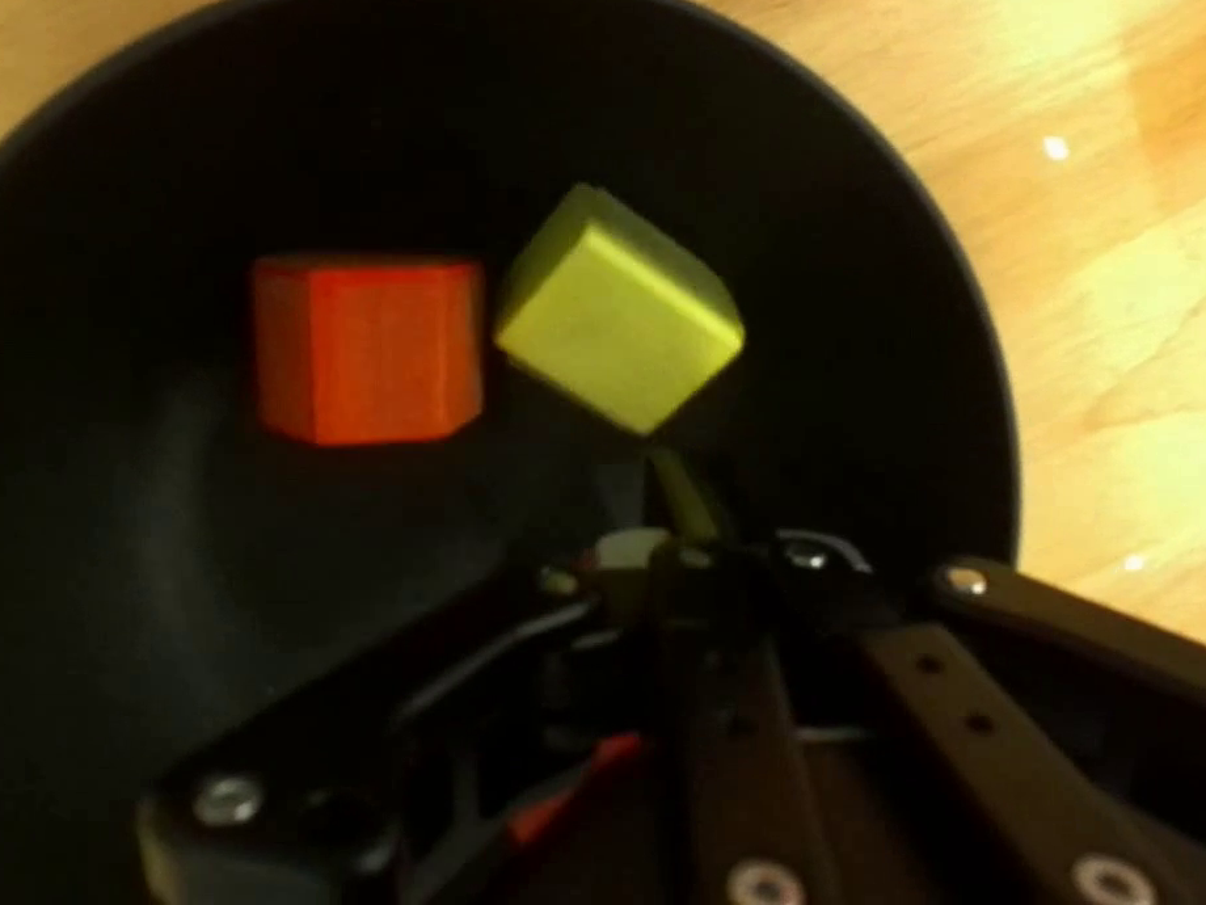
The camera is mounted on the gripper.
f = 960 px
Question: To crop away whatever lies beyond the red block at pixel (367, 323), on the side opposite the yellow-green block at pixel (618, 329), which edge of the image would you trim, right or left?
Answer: left

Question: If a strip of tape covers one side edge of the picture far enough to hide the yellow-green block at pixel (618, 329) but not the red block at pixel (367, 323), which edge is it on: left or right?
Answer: right

